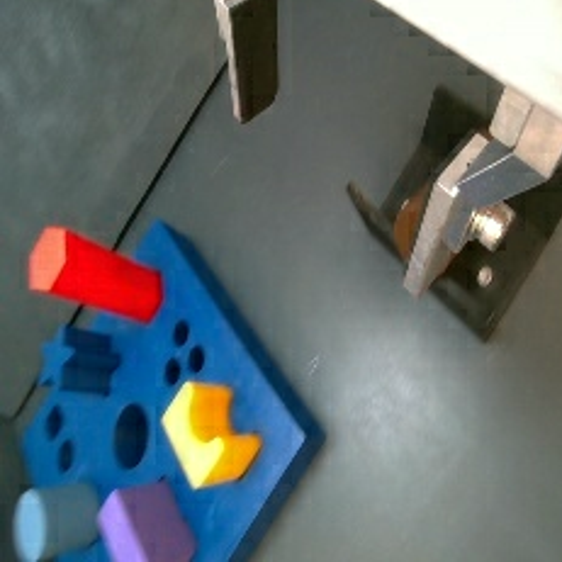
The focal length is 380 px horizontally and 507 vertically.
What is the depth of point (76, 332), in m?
0.346
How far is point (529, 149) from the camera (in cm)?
9.0
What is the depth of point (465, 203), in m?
0.104
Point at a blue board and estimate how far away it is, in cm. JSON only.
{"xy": [117, 439], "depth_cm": 35.3}
